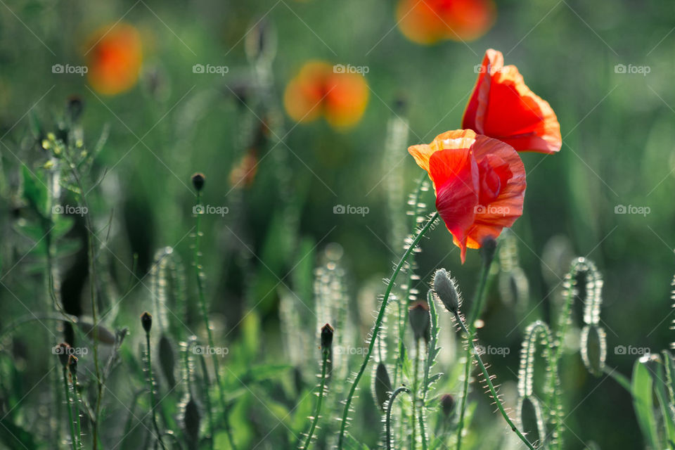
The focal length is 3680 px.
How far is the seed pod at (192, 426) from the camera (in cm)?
143.1
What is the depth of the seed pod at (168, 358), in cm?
146.3
